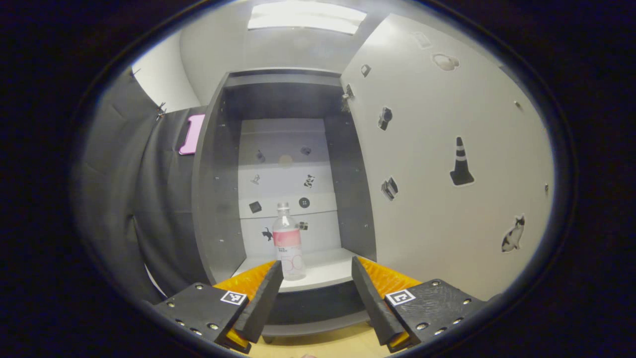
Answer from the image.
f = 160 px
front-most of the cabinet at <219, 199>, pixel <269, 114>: the cabinet at <219, 199>
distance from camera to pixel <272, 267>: 12.7 cm
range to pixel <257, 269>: 11.6 cm
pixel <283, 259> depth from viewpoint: 29.8 cm
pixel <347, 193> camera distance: 49.7 cm
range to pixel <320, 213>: 58.3 cm
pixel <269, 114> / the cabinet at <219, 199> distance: 45.5 cm
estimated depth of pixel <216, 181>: 33.3 cm
